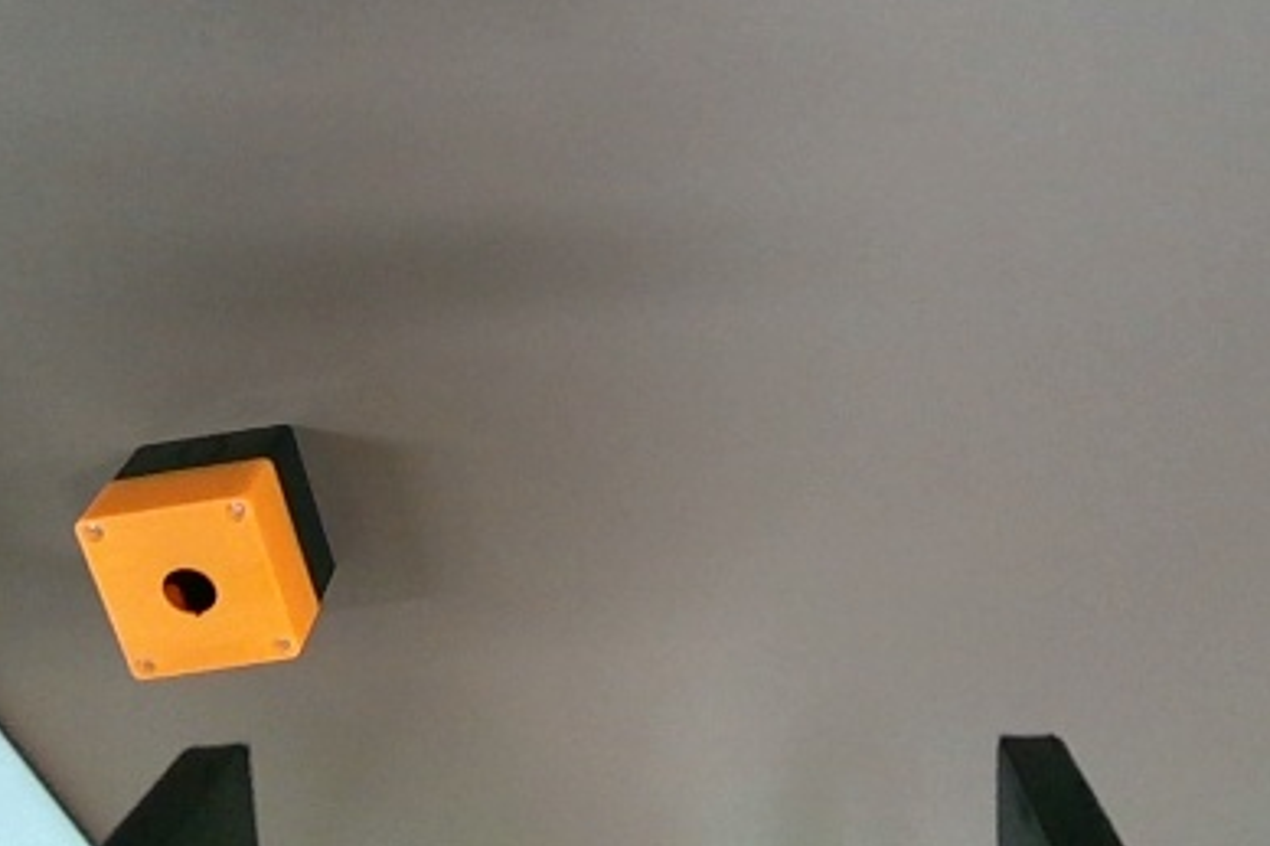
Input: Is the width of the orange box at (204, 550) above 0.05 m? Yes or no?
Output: Yes.
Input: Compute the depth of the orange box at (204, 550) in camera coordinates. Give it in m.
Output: 0.500
